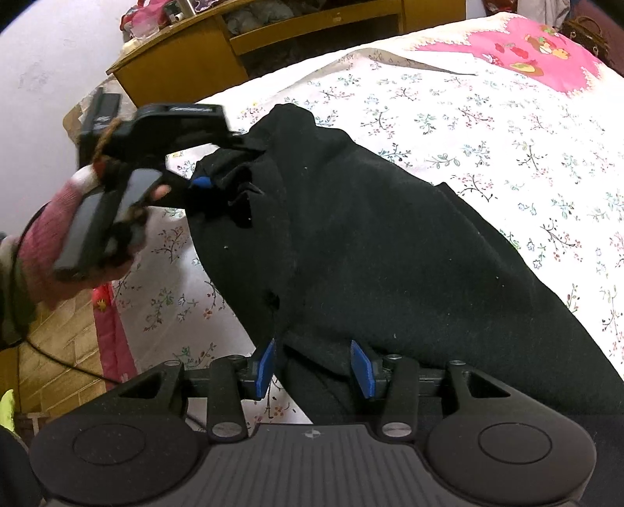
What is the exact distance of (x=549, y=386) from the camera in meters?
0.131

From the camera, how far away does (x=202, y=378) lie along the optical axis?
0.275 feet

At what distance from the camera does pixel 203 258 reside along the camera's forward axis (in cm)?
27.1

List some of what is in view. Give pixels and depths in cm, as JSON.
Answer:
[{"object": "floral bed", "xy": [488, 117], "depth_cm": 30.8}, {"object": "black pants", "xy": [390, 242], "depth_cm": 20.6}]

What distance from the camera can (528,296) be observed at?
0.566ft

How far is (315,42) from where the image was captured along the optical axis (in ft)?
2.353

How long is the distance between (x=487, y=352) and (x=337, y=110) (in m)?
0.357

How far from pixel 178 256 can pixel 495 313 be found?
0.978ft

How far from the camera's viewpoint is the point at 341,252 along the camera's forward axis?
21.9 centimetres

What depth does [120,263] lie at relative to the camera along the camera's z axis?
0.186m

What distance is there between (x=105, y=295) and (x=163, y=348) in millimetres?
109

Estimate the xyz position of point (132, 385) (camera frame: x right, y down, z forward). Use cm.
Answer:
(-5.3, 3.1, 6.8)

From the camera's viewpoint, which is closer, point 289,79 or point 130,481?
point 130,481

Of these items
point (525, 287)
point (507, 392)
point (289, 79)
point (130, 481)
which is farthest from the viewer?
point (289, 79)

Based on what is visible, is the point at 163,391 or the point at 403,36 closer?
the point at 163,391

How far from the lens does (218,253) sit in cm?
26.4

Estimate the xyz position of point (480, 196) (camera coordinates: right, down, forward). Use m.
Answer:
(0.166, -0.080, 0.249)

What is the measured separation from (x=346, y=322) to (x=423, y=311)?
5.0 centimetres
